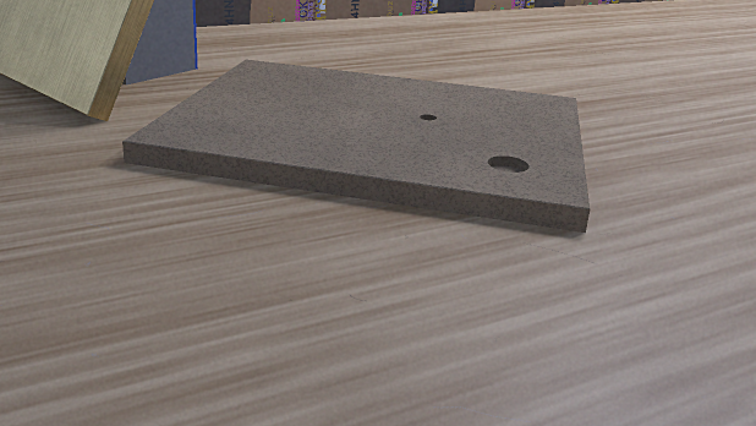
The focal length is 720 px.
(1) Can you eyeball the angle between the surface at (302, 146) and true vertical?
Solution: 90 deg
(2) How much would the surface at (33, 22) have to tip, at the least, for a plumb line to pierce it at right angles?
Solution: 61 deg
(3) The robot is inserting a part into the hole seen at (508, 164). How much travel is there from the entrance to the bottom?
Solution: 0.005 m
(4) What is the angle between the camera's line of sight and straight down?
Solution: 62 deg
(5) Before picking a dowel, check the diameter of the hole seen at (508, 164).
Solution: 0.020 m
